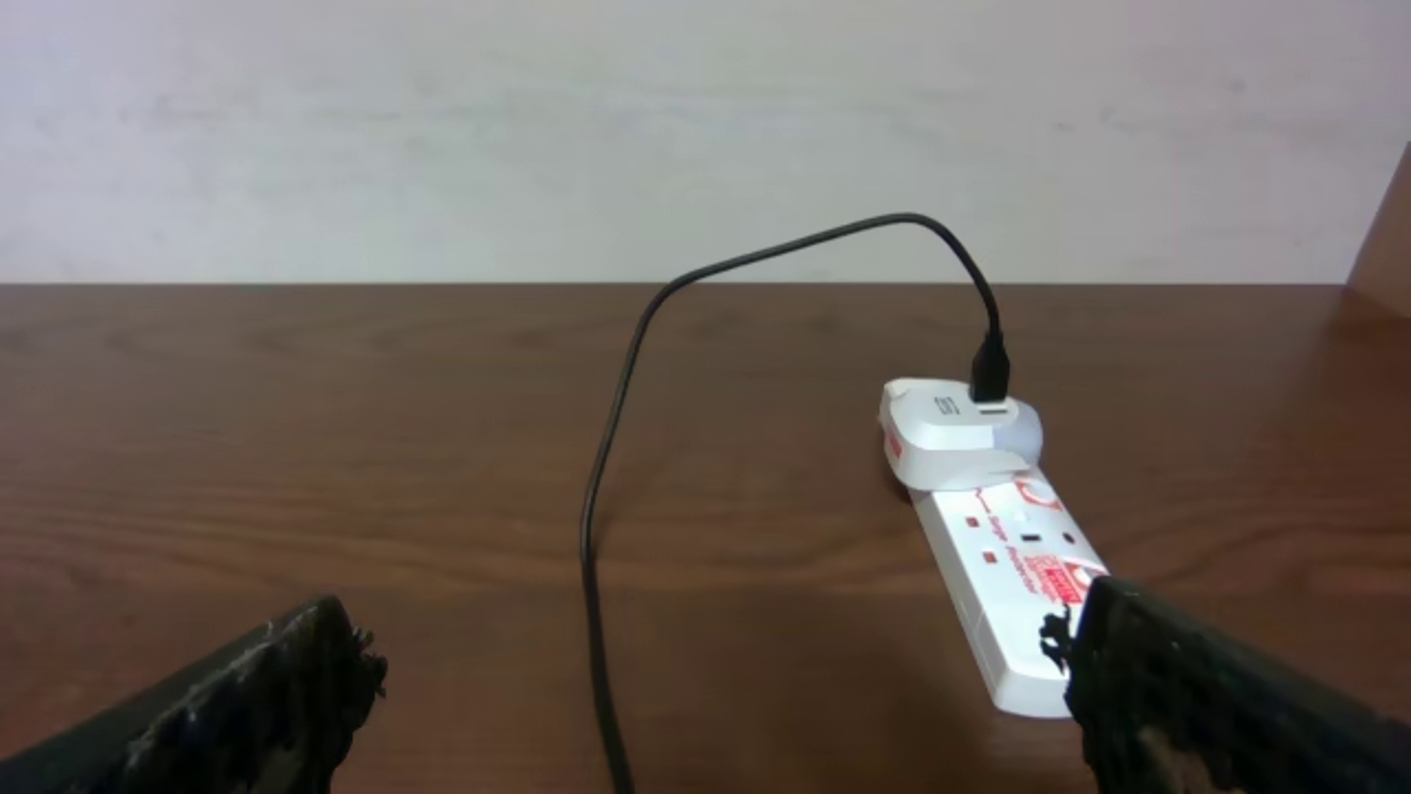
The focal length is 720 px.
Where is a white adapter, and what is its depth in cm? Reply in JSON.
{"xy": [1017, 559], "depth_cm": 30.0}
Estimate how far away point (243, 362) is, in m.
0.509
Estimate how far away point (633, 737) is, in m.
0.261
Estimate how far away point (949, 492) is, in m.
0.339
